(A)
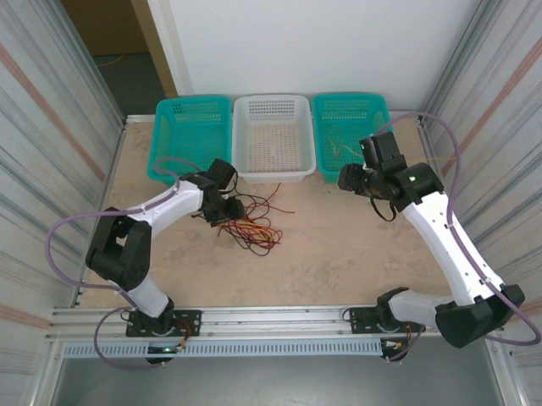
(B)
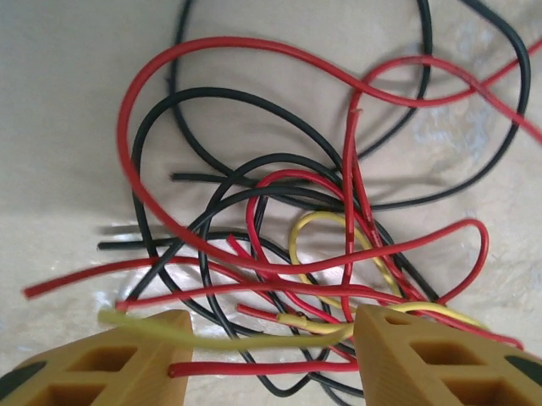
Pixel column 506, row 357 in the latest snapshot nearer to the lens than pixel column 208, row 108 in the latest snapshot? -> yes
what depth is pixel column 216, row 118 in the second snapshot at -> 12.1 cm
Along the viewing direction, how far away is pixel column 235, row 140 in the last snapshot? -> 12.5 cm
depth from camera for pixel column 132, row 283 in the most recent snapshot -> 13.3 cm
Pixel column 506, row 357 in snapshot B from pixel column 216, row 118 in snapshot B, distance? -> 10.6 cm
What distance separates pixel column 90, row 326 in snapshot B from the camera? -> 13.5 cm
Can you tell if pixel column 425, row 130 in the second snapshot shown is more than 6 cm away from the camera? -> yes
